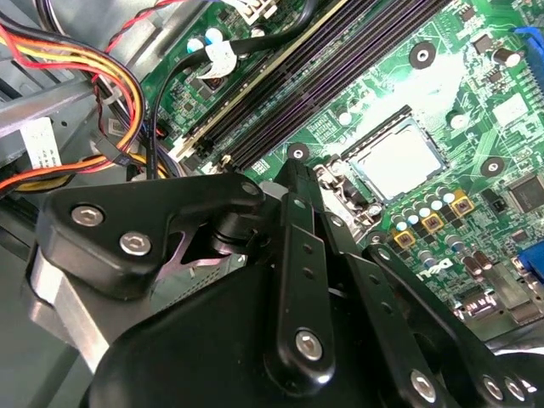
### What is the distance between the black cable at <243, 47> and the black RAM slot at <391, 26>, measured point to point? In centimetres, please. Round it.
7 centimeters.

